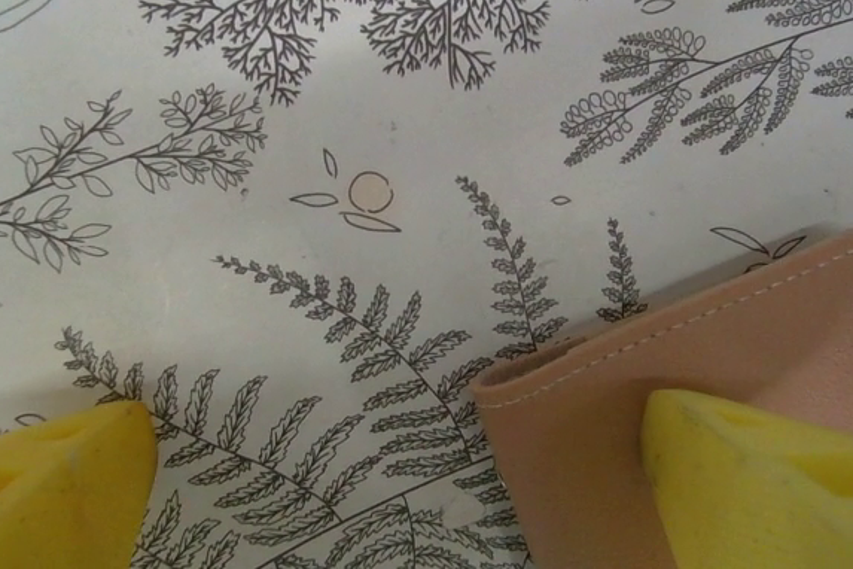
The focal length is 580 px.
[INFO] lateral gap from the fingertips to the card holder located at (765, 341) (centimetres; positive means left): -6.1
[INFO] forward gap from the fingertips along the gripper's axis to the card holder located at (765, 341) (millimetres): 7
